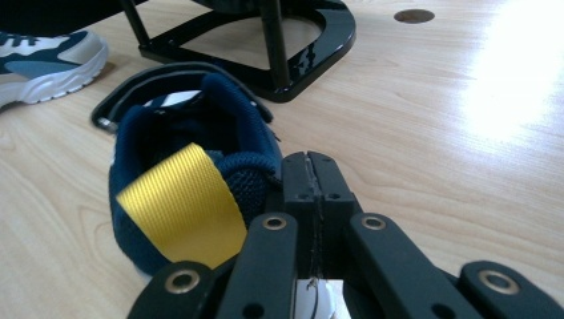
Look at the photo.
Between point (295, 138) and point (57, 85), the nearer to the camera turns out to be point (295, 138).
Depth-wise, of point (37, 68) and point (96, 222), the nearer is point (96, 222).
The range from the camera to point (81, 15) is 57.4 cm.
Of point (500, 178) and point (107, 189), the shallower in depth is point (500, 178).
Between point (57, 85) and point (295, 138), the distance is 31.0 cm.
